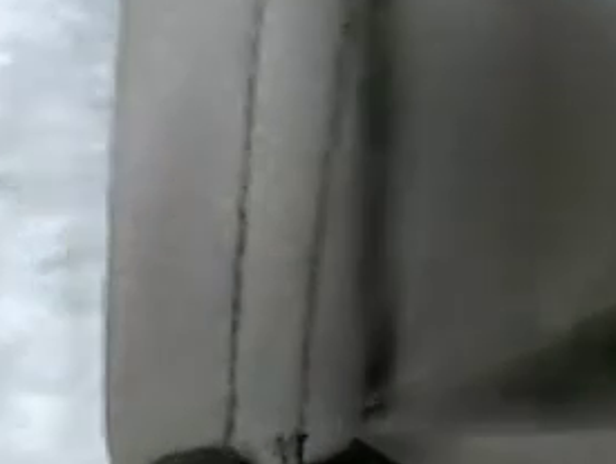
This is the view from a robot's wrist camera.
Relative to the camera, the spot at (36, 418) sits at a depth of five inches.
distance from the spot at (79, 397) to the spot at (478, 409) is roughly two inches
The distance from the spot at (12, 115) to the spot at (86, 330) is one inch.
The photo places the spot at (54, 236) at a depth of four inches.
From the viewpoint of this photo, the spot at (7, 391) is five inches away.
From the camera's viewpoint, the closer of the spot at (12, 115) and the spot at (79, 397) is the spot at (12, 115).
